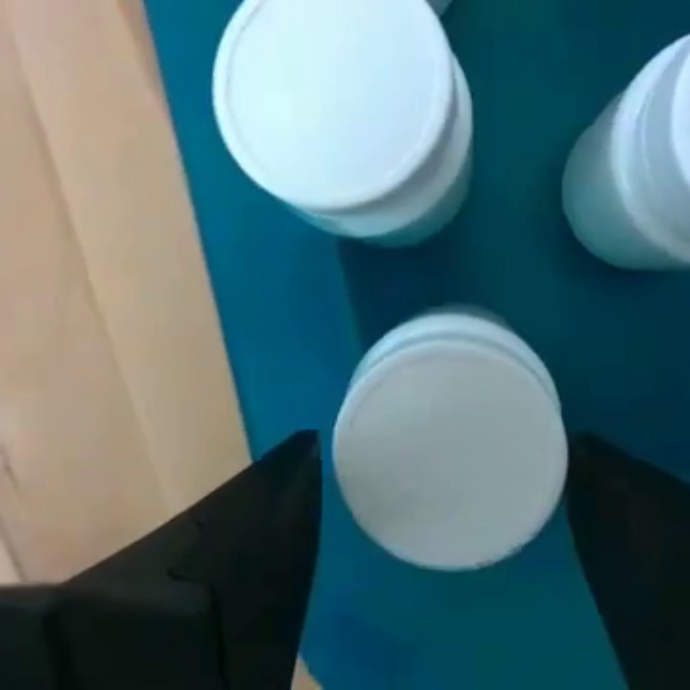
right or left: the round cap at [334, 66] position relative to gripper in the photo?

Left

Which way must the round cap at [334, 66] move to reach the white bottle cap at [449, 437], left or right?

Right

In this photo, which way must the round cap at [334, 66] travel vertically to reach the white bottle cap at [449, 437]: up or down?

Down

